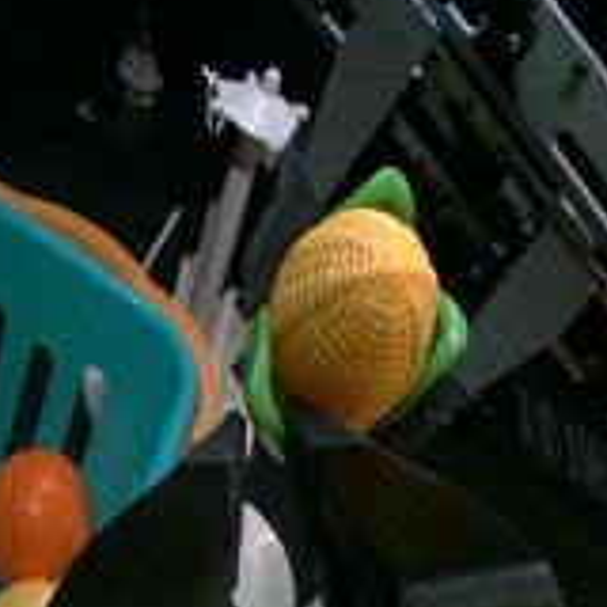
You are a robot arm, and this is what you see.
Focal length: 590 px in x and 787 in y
**Give me the range from the camera to the point at <396, 551>. No need to be exact. Reply in plain English.**
Looks like 0.08 meters.

**Who's farther from the camera here, the point at <240, 111> or the point at <567, 498>? Reply in plain English.**
My answer is the point at <567, 498>.

**How far back from the lens is the point at <172, 517>? No need to be exact. Reply in plain English.**
0.09 meters or so.

